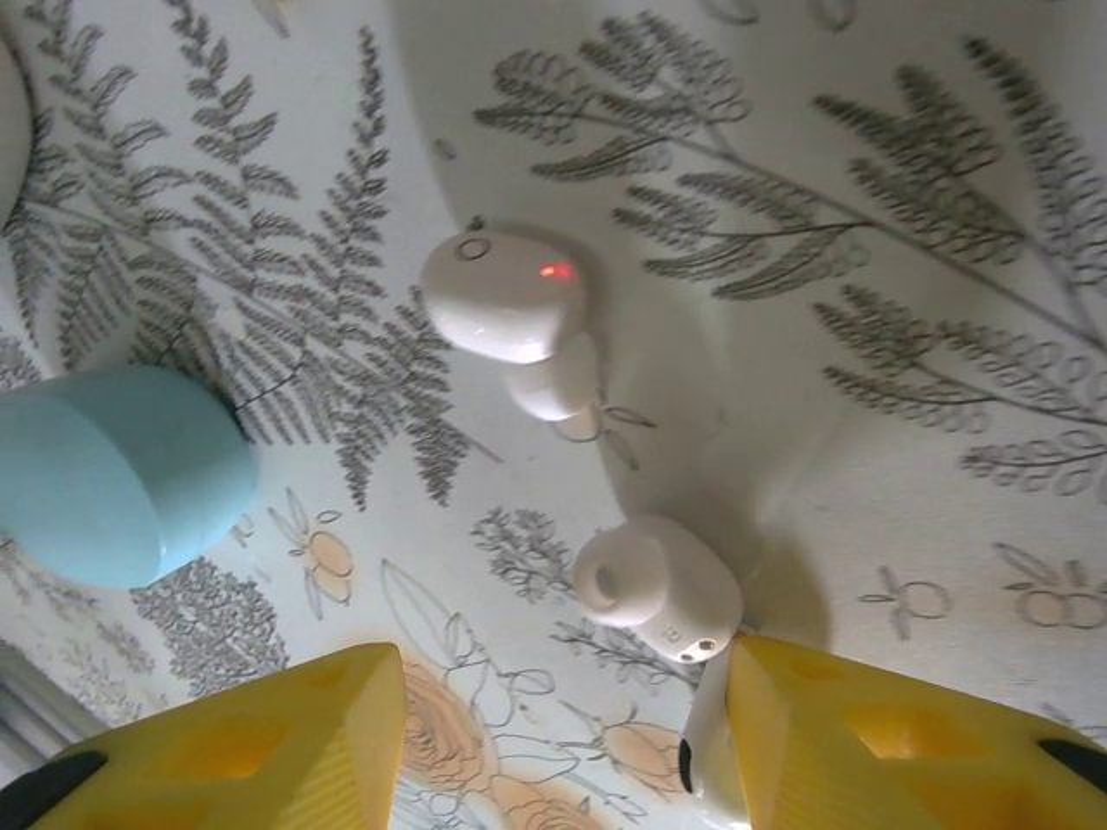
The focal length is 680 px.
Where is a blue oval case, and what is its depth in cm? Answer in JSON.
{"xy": [113, 476], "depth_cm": 11.3}
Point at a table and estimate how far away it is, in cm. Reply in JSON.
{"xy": [969, 260], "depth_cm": 7.0}
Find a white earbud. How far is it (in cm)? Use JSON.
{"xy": [658, 588], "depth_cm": 8.9}
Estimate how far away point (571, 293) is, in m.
0.082
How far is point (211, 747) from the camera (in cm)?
7.0
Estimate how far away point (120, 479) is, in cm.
11.3
